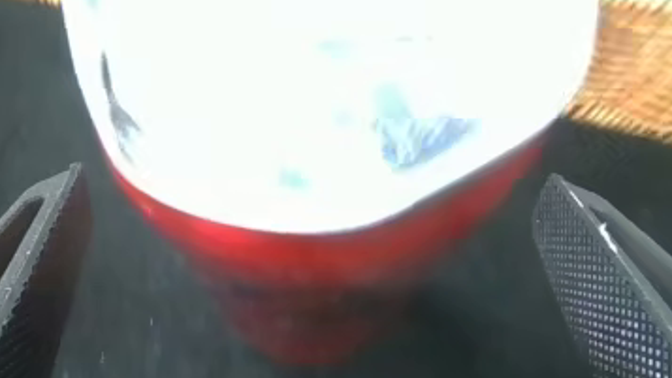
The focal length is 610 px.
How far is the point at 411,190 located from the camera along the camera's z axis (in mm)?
58

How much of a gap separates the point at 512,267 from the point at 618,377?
10.4 centimetres

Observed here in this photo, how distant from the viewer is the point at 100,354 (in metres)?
0.185

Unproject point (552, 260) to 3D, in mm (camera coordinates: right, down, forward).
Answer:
(41, 14, 123)

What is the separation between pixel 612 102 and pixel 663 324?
13.6cm

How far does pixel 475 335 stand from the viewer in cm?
19.3

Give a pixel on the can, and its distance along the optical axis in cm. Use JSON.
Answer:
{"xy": [328, 123], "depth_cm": 5.9}

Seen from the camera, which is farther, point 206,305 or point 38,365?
point 206,305

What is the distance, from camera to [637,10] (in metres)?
0.164

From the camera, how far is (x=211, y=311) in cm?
19.1

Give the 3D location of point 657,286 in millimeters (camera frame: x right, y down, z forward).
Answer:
(49, 15, 99)

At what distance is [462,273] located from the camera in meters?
0.199

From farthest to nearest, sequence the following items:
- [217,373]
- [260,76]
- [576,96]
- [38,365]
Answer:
[576,96], [217,373], [38,365], [260,76]

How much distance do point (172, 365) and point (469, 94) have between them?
15.4cm

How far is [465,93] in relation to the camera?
0.196 ft

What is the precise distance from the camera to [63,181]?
110 mm

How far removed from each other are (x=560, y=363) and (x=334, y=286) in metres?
0.141
